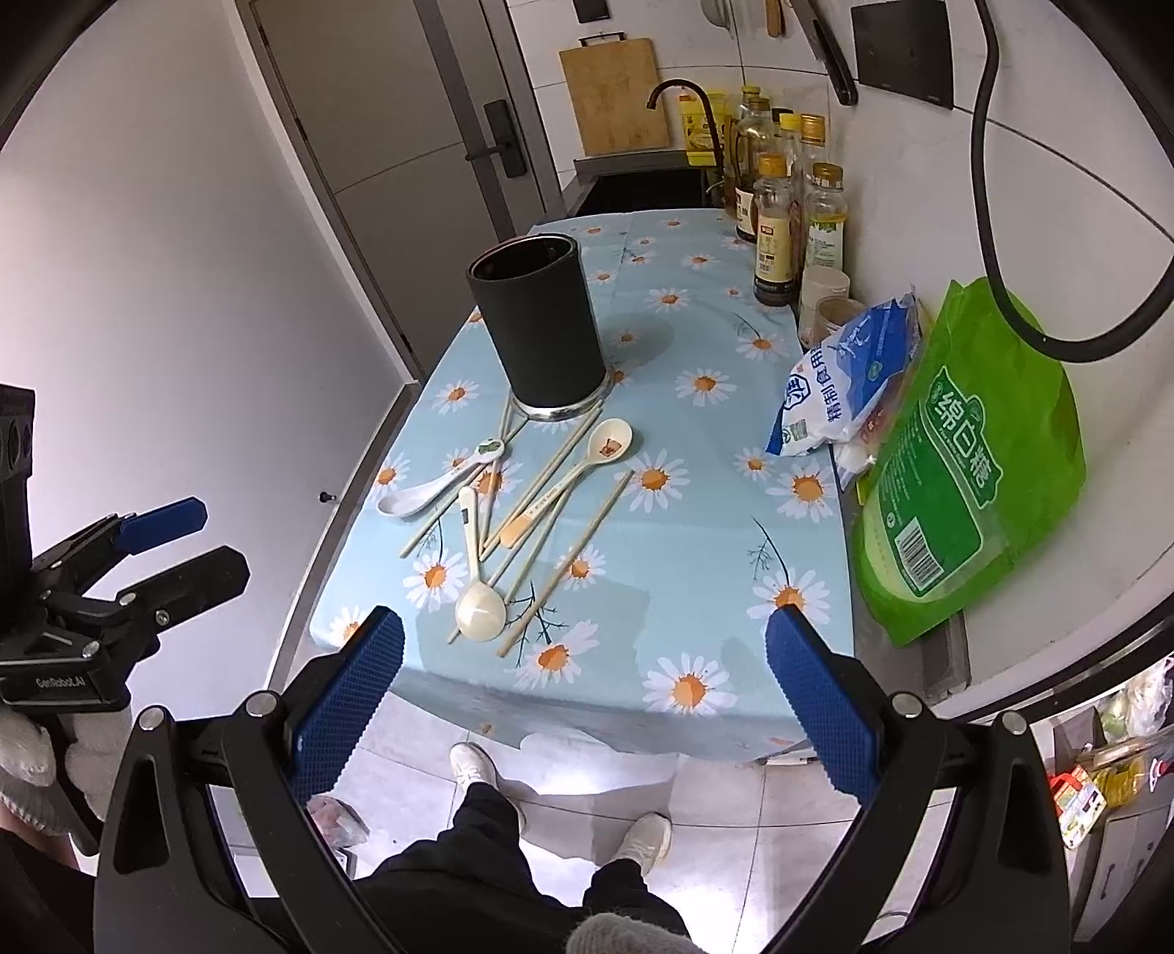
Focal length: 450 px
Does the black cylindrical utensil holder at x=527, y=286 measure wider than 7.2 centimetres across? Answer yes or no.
Yes
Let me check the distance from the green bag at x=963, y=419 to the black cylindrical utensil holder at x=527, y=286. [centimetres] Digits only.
33.5
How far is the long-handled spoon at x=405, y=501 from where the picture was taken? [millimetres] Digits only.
430
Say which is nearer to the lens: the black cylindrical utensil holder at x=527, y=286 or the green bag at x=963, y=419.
green bag
